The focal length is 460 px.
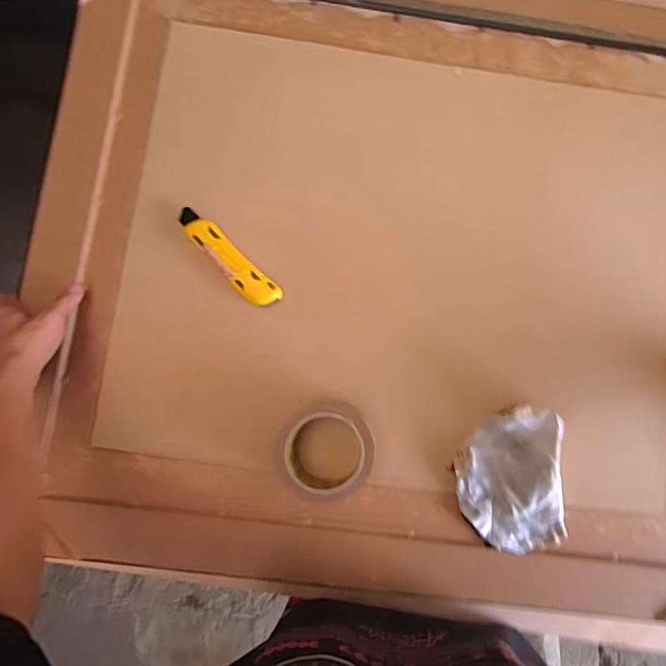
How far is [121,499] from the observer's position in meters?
0.545

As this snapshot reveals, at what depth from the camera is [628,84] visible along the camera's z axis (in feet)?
1.780

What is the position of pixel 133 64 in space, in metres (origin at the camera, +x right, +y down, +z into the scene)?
(-0.229, -0.323, 0.621)

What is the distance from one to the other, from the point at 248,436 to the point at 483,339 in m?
0.298

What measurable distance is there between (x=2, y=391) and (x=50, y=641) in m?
1.302

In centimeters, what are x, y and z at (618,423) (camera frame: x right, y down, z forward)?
(34.4, 10.9, 49.1)

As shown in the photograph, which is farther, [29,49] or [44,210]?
[29,49]

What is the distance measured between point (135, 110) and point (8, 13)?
1462 mm

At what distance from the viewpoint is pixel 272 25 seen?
616 millimetres

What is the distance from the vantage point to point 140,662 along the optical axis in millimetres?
1341

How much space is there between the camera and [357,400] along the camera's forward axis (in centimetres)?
53.0

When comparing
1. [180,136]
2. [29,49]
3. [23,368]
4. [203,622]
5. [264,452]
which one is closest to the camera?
[23,368]

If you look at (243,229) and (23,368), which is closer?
(23,368)

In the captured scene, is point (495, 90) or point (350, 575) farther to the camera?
point (495, 90)

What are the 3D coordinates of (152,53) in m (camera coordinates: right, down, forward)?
(-0.208, -0.337, 0.620)

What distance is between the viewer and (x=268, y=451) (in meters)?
0.537

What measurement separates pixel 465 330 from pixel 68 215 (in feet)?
1.598

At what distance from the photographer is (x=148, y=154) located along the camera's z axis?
1.980 ft

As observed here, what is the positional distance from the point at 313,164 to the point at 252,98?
0.113 metres

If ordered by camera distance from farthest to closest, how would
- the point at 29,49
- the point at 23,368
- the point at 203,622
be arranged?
the point at 29,49 > the point at 203,622 > the point at 23,368

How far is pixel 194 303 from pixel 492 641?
0.474 meters

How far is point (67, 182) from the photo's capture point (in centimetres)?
60.7

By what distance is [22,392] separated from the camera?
1.540 feet
